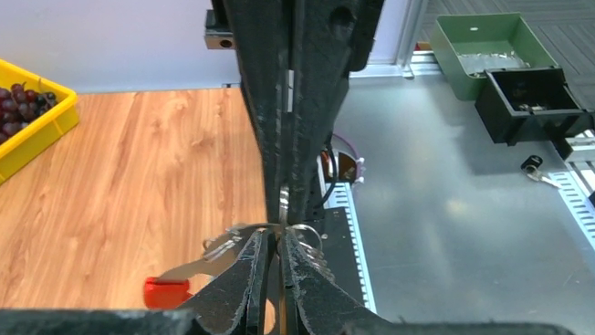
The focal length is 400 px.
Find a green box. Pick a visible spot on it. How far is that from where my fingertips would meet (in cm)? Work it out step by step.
Where the fingertips would meet: pixel (272, 240), depth: about 14.9 cm
Green box: pixel (480, 43), depth: about 87.5 cm
Ahead = object depth - fingertip depth = 87.5 - 14.9 = 72.6 cm
Right of the fingertips: about 45.8 cm
Down from the fingertips: about -35.4 cm
Straight-line distance = sqrt(ahead^2 + right^2 + down^2) = sqrt(72.6^2 + 45.8^2 + (-35.4)^2) = 92.9 cm
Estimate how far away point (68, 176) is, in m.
0.663
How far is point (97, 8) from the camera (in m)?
0.731
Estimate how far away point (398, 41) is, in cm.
81.5
